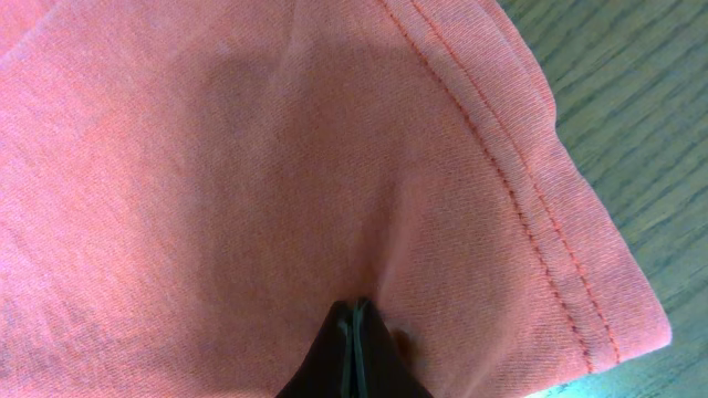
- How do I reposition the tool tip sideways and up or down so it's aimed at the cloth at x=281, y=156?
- Left 0.018m, up 0.042m.
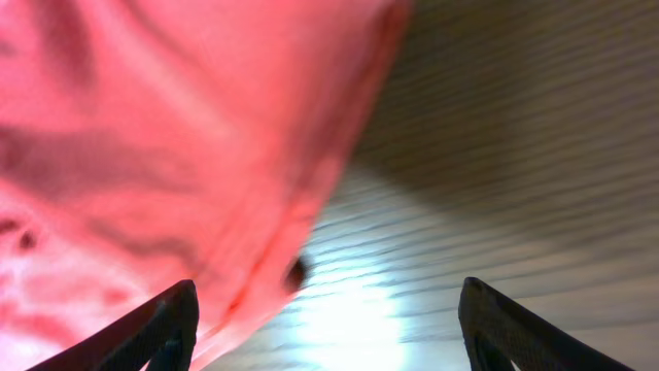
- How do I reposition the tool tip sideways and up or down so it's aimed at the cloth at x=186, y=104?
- Left 0.064m, up 0.041m.
